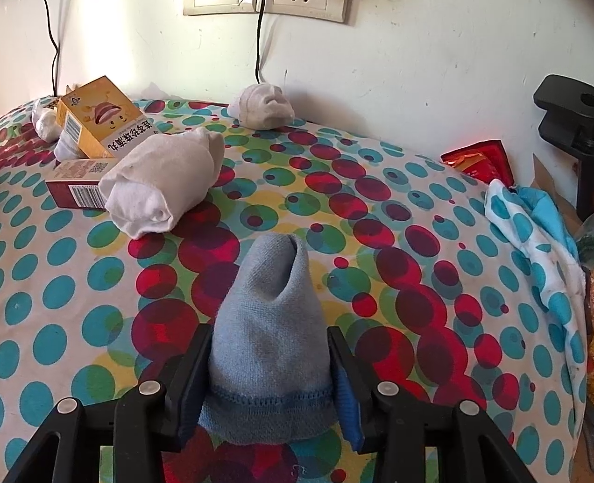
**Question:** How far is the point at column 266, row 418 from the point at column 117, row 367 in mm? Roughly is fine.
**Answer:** 88

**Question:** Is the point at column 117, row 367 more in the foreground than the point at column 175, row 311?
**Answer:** yep

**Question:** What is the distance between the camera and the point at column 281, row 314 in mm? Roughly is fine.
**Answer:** 90

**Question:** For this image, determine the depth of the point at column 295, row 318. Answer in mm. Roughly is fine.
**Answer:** 91

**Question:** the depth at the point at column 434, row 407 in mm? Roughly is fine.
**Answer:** 66

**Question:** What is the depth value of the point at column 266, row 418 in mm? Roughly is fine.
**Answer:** 79

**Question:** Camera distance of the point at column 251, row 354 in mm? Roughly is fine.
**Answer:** 82

